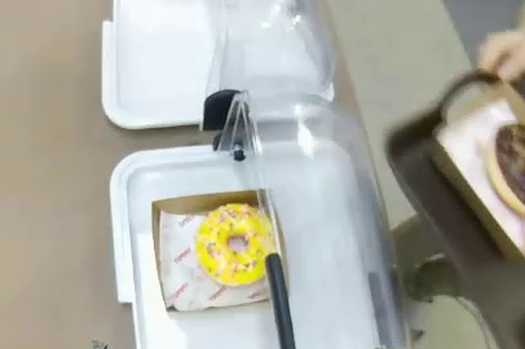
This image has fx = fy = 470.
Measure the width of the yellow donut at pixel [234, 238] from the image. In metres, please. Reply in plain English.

The estimated width of the yellow donut at pixel [234, 238] is 0.087 m.

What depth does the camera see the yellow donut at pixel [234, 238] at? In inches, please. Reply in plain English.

The yellow donut at pixel [234, 238] is at a depth of 21.1 in.

